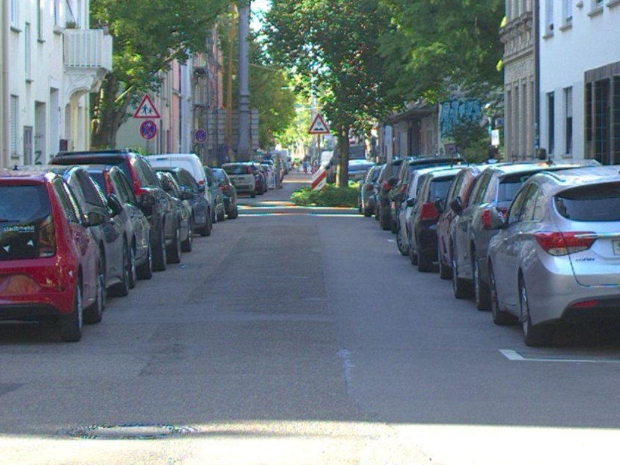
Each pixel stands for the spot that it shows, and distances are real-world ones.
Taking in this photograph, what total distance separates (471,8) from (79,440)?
63892mm

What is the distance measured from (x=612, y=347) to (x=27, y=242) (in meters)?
5.08

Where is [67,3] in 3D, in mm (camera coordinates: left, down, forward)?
(5941, -5583, 62438)

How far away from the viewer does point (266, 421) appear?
14.8 metres

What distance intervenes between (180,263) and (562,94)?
25.3 metres

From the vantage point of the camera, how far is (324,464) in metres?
12.5

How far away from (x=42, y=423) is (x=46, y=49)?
43439 millimetres

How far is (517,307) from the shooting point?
24258 mm

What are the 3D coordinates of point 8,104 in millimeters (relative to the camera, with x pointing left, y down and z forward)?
(5993, -2524, 50718)

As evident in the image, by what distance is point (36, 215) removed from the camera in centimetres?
2168

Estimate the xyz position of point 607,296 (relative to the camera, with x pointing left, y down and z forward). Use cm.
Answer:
(-240, 51, 2055)

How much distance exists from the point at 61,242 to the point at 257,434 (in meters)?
7.80

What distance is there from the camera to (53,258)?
70.9 feet

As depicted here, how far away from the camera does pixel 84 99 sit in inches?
2619

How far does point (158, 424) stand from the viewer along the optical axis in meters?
14.7

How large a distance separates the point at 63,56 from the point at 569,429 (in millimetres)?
47696

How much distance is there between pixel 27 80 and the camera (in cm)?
5348

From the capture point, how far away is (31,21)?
53.6 metres
